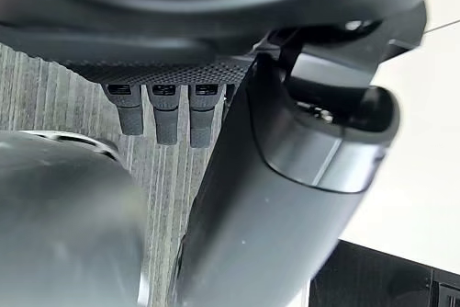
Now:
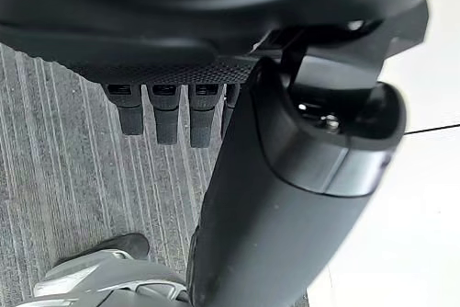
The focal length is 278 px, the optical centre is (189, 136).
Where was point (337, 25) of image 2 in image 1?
on the gripper
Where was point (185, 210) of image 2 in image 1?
hidden
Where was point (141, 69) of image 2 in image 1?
on the gripper
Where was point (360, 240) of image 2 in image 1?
hidden
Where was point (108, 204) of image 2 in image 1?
hidden
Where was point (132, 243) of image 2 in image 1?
hidden
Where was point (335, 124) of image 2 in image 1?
on the gripper
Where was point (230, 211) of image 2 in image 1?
on the gripper
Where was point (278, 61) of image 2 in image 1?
on the gripper
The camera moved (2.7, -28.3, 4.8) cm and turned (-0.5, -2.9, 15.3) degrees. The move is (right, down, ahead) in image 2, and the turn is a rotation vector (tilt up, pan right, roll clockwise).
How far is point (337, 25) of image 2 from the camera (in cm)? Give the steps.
Match in image 1: it moves with the camera, so can't triangulate
Depth ≈ 5.6 cm
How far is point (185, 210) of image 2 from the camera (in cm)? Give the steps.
Match in image 1: hidden, so can't triangulate
Depth ≈ 62.2 cm
